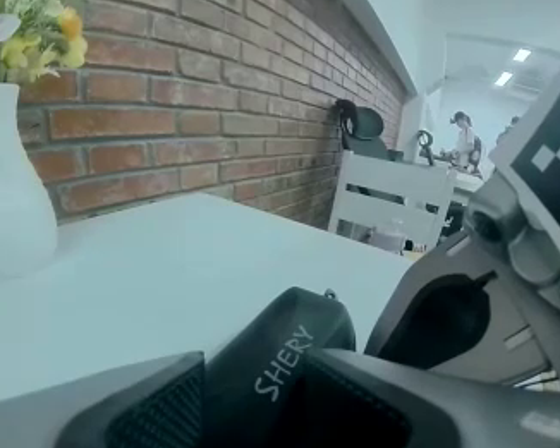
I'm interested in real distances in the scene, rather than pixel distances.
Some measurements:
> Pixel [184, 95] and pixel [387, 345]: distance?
20.9 in.
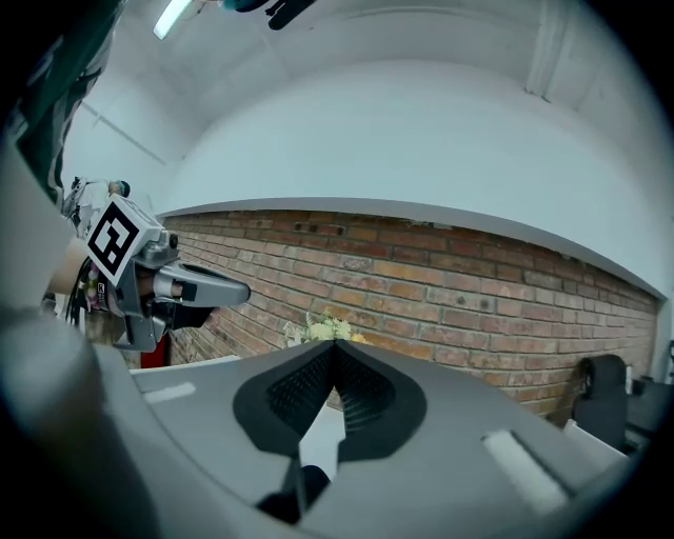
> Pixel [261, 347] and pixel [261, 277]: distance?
11.8 in.
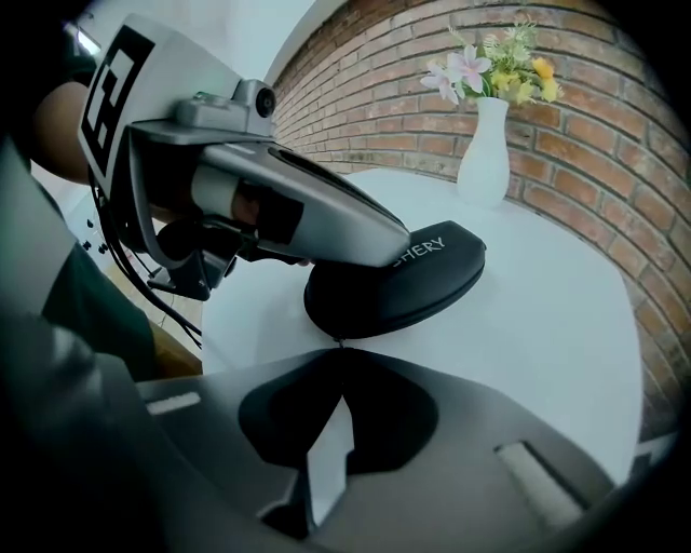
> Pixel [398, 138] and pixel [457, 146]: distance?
8.1 in.
